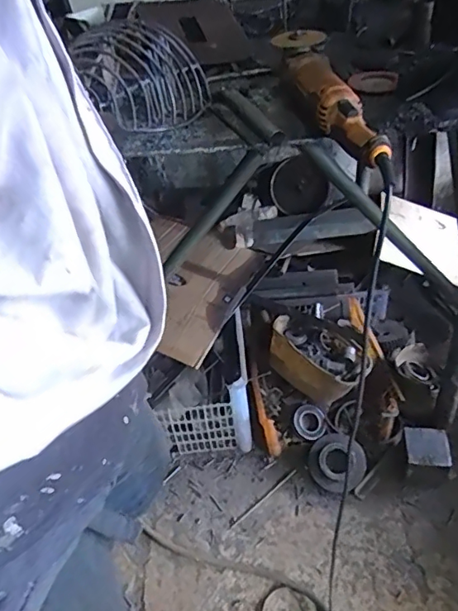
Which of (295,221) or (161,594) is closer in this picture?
(161,594)

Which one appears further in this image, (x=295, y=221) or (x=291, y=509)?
(x=295, y=221)

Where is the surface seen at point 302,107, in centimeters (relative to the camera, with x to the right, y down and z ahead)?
(11.1, -29.5, 75.6)

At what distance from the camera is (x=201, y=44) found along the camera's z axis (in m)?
0.985

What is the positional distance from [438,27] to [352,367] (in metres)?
0.777

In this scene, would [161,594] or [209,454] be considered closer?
[161,594]

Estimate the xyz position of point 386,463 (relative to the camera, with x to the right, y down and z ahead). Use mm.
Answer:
(393, 393, 1275)

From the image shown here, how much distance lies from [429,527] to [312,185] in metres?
1.031

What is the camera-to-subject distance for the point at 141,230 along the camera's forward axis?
285 millimetres

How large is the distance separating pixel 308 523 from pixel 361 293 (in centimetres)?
66.8

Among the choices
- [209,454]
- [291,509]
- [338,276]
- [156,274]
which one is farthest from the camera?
[338,276]

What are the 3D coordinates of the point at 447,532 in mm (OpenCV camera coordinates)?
(499, 518, 1168)

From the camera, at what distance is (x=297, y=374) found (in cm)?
132.3

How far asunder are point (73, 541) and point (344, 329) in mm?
1098

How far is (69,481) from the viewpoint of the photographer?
332 millimetres

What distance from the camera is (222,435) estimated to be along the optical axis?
4.324 ft

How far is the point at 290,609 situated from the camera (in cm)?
107.9

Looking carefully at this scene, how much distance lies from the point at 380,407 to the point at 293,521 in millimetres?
360

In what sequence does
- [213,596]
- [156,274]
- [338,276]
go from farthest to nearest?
1. [338,276]
2. [213,596]
3. [156,274]

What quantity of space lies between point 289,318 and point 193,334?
0.296 meters

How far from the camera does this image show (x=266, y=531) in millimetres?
1207

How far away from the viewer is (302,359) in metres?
1.295

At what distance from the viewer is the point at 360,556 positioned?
1.141 m
